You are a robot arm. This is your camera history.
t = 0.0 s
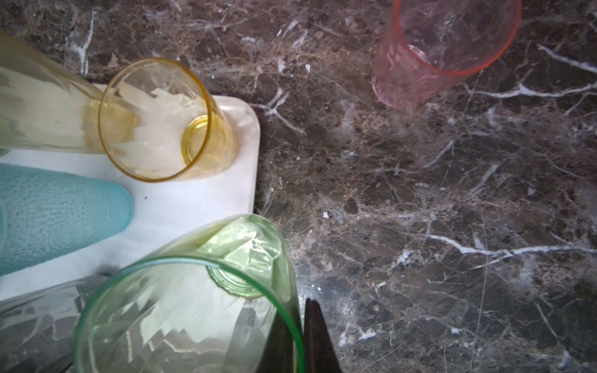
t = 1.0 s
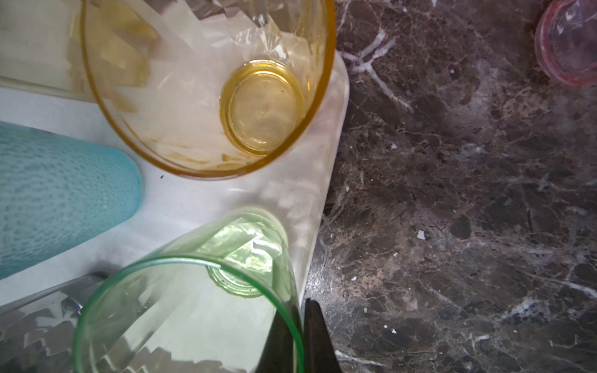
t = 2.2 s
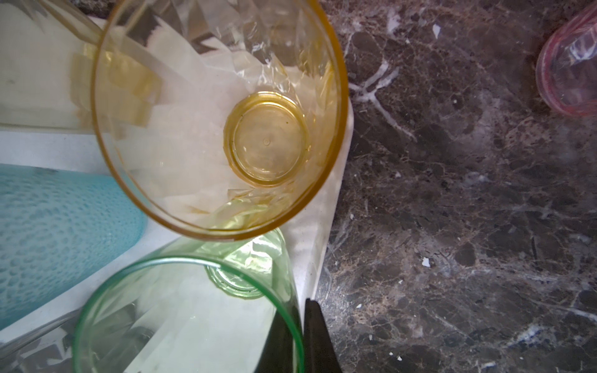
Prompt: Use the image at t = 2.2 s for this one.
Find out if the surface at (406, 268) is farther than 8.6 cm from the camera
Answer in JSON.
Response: {"estimate": true}

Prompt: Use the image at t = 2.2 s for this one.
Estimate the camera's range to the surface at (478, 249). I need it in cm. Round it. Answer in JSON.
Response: {"estimate_cm": 16}

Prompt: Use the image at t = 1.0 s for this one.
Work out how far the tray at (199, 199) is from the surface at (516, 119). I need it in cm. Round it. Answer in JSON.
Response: {"estimate_cm": 24}

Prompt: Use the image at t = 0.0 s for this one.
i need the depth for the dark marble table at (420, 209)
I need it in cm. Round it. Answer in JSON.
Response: {"estimate_cm": 23}

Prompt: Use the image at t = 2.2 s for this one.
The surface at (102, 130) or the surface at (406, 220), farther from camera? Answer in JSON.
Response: {"estimate": "surface at (406, 220)"}

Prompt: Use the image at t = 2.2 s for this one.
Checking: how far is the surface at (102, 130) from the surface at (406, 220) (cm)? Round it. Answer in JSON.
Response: {"estimate_cm": 18}

